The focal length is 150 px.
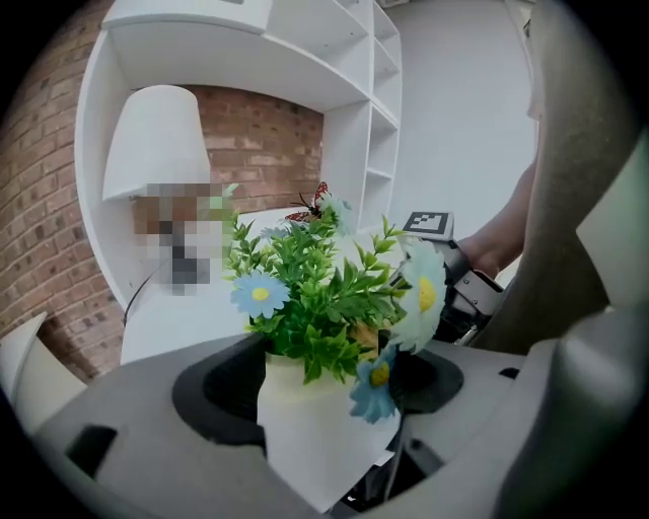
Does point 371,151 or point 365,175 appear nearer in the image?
point 365,175

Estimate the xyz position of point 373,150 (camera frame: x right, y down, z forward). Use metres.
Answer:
(0.246, -0.561, 0.683)

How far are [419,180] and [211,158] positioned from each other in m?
0.858

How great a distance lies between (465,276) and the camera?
125mm

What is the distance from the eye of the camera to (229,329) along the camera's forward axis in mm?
190

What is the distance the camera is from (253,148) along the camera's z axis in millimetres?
469

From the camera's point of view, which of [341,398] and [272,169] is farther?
[272,169]

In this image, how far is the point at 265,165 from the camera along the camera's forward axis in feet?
1.746

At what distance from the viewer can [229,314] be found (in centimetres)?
21.4

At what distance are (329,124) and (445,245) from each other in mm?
682

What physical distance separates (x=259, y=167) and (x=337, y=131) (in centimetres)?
34.4

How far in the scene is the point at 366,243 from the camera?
52.5 centimetres

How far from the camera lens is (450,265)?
4.82 inches

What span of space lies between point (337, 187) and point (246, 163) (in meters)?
0.366

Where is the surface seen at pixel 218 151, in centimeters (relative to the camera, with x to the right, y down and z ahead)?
(-36.1, -35.9, 39.0)

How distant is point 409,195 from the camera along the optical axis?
680mm

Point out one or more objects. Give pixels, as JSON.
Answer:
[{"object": "white tapered flower pot", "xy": [305, 427]}]

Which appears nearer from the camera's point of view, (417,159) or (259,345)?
(259,345)
